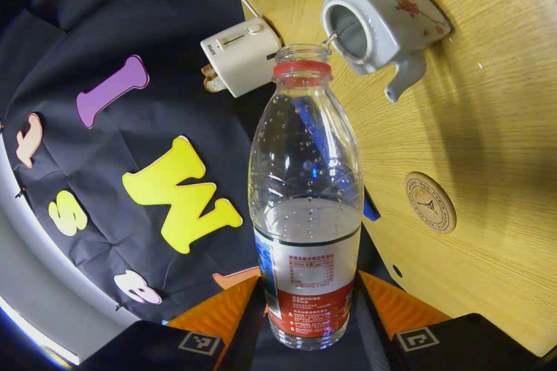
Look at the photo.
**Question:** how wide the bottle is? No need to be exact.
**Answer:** 0.05 m

